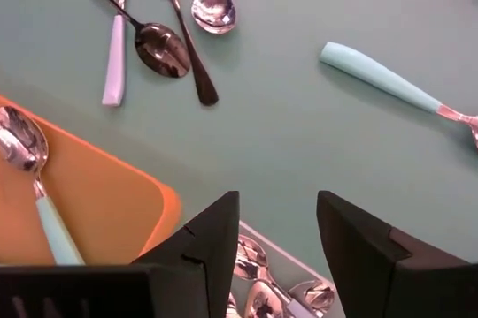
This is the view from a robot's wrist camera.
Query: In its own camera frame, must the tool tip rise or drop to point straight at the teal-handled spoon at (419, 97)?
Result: up
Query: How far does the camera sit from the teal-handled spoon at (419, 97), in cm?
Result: 24.6
